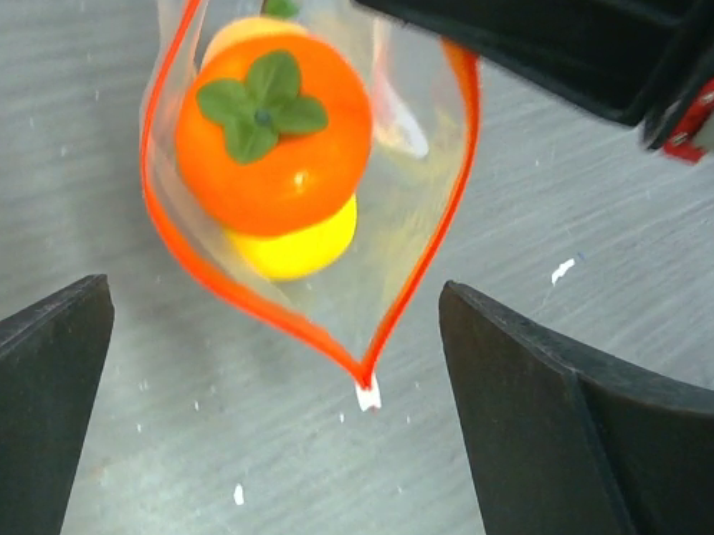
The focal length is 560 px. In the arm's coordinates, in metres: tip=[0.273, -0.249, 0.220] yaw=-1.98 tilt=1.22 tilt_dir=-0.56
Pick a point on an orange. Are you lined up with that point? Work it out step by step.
Orange: pixel (280, 194)
Going straight down, the gripper lands at: (152, 351)
Gap right in the image ≈ 0.020 m
Gap up in the image ≈ 0.047 m
Image right, in the arm's axes = (cos(yaw), sin(yaw)) = (cos(-1.98), sin(-1.98)) = (-0.398, -0.917)
Image up, in the arm's axes = (-sin(yaw), cos(yaw)) = (0.917, -0.398)
Move = gap right · image right + gap up · image up = 0.020 · (-0.398, -0.917) + 0.047 · (0.917, -0.398) = (0.035, -0.037) m
Target = tip + move = (0.273, -0.249) + (0.035, -0.037) = (0.308, -0.286) m
Length of the move = √(0.035² + (-0.037)²) = 0.051 m
Lined up (within 0.02 m)? 0.051 ≥ 0.02, so no
